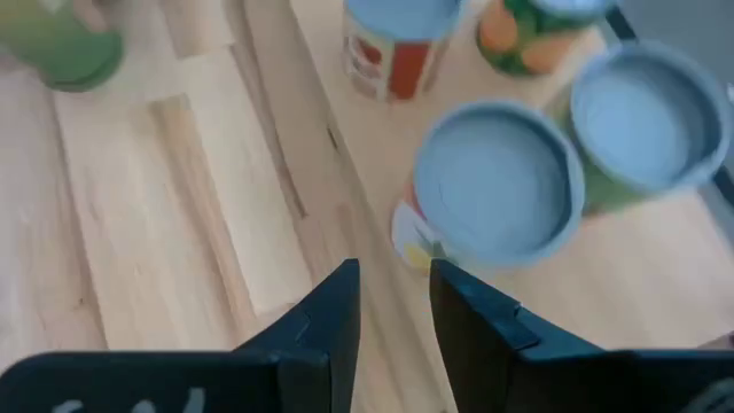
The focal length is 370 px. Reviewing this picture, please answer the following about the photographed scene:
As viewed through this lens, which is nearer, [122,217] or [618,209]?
[618,209]

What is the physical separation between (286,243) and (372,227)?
0.200 ft

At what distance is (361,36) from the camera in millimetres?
198

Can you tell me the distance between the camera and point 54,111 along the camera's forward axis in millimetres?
278

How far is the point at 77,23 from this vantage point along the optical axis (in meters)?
0.238

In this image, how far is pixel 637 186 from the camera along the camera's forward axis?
0.485 feet

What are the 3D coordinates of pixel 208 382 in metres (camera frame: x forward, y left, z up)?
(0.036, 0.015, -0.017)

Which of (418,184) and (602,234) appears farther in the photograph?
(602,234)

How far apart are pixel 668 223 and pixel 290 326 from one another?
0.835 feet

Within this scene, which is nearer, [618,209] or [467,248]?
[467,248]

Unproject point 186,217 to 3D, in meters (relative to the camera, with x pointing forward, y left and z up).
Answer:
(0.261, 0.124, -0.005)

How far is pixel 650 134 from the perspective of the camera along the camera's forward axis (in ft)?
0.509

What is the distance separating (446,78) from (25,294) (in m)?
0.311

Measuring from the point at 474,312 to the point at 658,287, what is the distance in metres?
0.207

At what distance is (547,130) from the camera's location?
0.485 feet

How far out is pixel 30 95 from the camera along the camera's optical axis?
0.920 ft

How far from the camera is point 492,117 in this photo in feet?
0.497

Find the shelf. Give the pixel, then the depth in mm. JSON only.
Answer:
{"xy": [642, 264], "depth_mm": 218}
